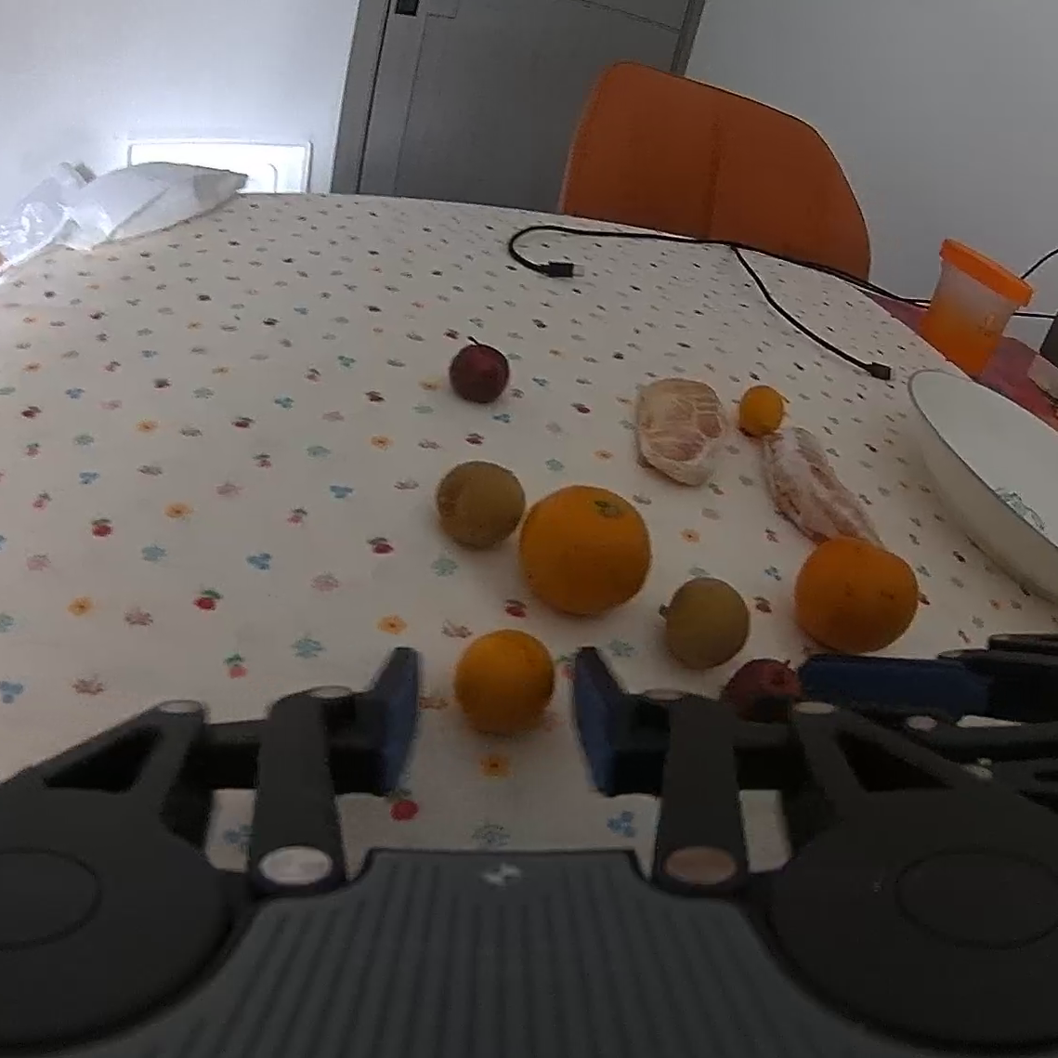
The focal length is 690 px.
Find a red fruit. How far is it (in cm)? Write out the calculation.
Pixel: (479, 372)
Edge pixels: (450, 364), (508, 383)
Span in pixels = sqrt((508 - 450)^2 + (383 - 364)^2) = 61 px
True span ≈ 2.5 cm
Depth = focal length * true span / span in pixels = 690 * 2.5 / 61 = 28.3 cm
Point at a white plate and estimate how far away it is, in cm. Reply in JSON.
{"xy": [1026, 493], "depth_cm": 34.4}
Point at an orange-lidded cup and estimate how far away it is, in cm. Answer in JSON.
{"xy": [974, 300], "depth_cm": 50.2}
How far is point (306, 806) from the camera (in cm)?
7.0
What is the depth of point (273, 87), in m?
1.382
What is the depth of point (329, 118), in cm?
147.6
